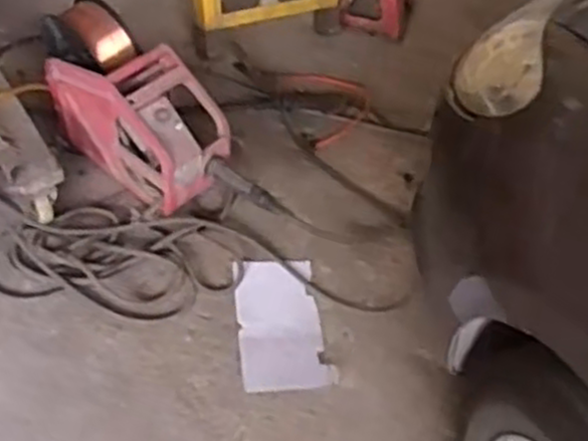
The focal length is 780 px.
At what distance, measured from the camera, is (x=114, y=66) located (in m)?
1.76

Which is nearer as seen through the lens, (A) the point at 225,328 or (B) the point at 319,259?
(A) the point at 225,328

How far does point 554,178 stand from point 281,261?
31.11 inches

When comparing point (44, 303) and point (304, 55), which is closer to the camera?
point (44, 303)

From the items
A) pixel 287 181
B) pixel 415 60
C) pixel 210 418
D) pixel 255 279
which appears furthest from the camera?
pixel 415 60

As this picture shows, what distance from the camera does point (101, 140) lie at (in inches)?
70.21

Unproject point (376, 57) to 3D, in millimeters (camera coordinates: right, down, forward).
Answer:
(248, -491, 2370)

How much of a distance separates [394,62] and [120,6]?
88.7 cm

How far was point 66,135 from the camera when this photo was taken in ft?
6.15

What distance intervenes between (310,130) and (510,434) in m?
1.14

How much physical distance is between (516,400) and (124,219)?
1.00m

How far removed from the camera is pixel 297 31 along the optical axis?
2.40 metres

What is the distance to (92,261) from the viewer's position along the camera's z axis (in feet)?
5.55

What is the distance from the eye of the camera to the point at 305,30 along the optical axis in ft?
7.89

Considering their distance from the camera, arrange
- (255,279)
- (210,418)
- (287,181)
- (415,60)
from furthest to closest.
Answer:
(415,60)
(287,181)
(255,279)
(210,418)

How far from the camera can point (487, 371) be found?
1.20 m

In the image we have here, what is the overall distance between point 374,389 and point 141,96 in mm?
775

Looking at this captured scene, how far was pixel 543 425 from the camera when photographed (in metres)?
1.03

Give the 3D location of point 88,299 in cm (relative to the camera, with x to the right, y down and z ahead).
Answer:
(-42.9, 16.6, 162.3)

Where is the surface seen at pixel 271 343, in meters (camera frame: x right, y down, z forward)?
(-0.046, 0.253, 1.619)

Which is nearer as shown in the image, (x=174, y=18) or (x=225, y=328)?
(x=225, y=328)

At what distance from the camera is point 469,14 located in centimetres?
254.3

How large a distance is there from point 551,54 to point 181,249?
3.170ft
